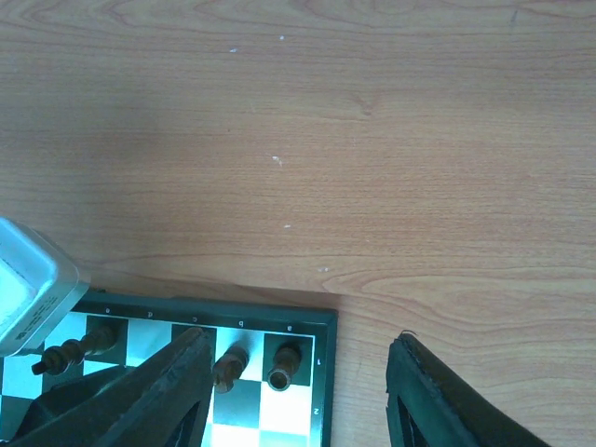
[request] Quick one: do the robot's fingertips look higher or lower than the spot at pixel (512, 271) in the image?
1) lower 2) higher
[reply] 1) lower
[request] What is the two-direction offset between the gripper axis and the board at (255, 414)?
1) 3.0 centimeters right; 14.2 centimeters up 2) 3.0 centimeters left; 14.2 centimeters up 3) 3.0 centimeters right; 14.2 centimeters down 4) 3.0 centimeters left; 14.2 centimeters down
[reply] 4) 3.0 centimeters left; 14.2 centimeters down
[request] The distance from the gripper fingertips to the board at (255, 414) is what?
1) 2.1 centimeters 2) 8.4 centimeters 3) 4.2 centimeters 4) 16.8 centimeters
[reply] 4) 16.8 centimeters
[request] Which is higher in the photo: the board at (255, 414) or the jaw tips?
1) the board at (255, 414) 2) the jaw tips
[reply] 2) the jaw tips
